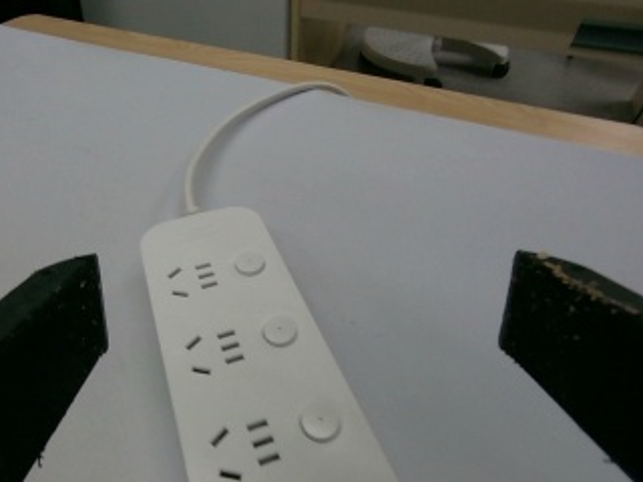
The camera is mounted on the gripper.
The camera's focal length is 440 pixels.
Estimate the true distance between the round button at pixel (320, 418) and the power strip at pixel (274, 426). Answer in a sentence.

Between the round button at pixel (320, 418) and the power strip at pixel (274, 426), the distance is 0.7 in.

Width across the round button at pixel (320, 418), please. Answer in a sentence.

The physical width of the round button at pixel (320, 418) comes out to 0.5 in.

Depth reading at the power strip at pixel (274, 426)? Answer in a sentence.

The power strip at pixel (274, 426) lies at roughly 6.2 in from the camera.

